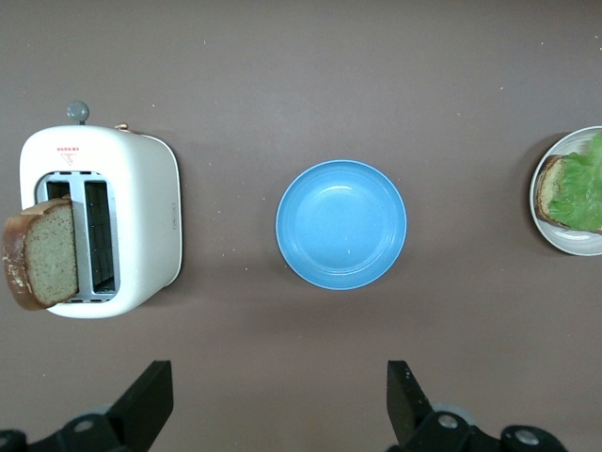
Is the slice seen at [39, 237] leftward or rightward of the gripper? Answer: left
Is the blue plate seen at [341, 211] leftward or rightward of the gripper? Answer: right
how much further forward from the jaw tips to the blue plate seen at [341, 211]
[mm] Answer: 407 millimetres
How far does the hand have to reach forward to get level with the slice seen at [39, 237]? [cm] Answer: 19.4 centimetres
